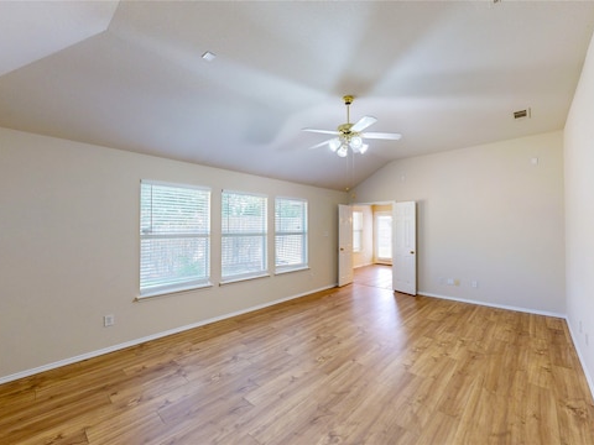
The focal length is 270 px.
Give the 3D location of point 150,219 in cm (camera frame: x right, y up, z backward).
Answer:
(-190, 4, -385)

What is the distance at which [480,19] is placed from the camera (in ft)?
5.89

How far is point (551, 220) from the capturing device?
377cm

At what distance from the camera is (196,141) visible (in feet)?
12.1

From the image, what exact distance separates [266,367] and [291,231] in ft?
9.86

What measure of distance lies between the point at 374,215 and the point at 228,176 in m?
6.55

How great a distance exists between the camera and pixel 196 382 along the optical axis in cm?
273

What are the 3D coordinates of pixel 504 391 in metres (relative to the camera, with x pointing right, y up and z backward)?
(1.86, -1.51, -2.19)

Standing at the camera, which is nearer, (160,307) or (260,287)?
(160,307)

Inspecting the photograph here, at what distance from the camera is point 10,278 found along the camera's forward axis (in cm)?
303

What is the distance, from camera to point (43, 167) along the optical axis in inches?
125

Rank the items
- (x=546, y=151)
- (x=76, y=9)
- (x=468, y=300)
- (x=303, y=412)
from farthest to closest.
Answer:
1. (x=468, y=300)
2. (x=546, y=151)
3. (x=303, y=412)
4. (x=76, y=9)

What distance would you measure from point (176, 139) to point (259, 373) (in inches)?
115

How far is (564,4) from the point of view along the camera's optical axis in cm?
162

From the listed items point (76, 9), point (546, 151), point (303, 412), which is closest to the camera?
point (76, 9)

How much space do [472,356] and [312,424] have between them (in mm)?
1998

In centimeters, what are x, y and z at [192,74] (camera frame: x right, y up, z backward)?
(-92, 135, -259)

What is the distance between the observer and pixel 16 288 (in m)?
3.05

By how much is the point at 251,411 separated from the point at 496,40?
3.59 meters

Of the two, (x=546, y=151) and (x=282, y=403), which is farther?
(x=546, y=151)

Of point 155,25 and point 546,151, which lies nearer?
point 155,25

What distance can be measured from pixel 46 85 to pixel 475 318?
19.0 ft

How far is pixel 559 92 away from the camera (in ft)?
8.75
